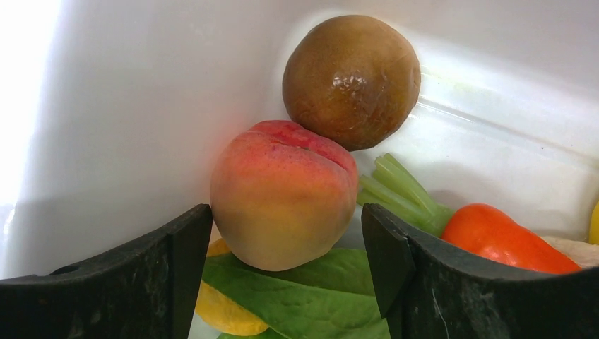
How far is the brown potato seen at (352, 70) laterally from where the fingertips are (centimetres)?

Best guess: 3.3 cm to the right.

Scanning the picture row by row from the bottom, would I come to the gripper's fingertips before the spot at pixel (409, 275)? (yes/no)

No.

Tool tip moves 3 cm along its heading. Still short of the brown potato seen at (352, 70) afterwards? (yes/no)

Yes.

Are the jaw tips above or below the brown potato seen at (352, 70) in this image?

In the image, the jaw tips are below the brown potato seen at (352, 70).

